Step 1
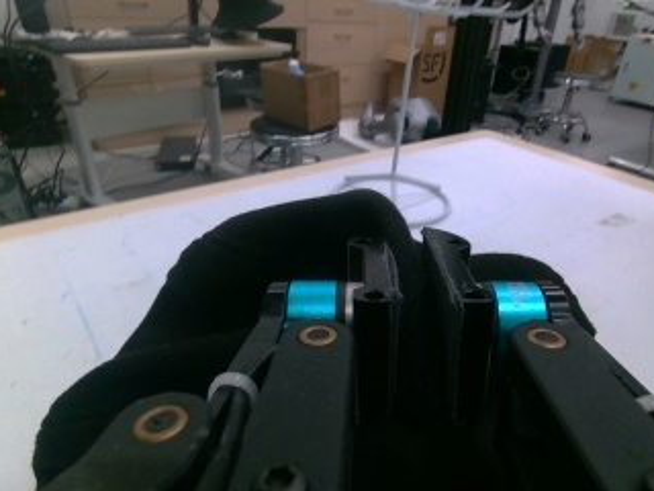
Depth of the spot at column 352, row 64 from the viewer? Its depth is about 3.12 m.
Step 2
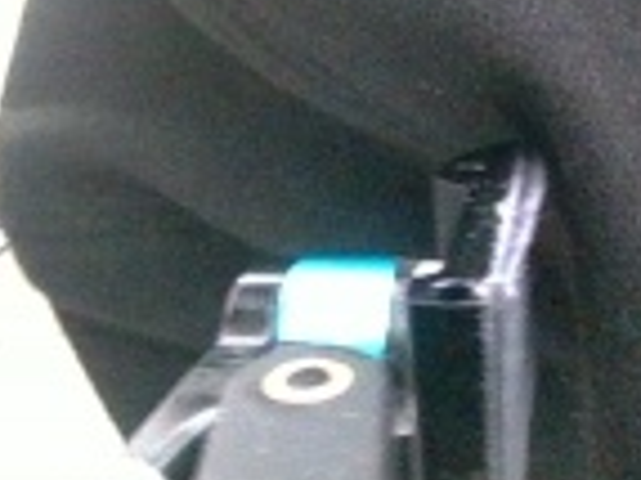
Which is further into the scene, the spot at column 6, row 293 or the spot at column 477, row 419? The spot at column 6, row 293 sits farther back.
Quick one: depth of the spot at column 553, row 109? That's 0.10 m.
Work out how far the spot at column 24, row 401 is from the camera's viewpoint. Around 1.71 m.
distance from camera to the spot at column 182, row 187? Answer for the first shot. 2.10 m.
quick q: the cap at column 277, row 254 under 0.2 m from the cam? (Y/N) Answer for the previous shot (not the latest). Y
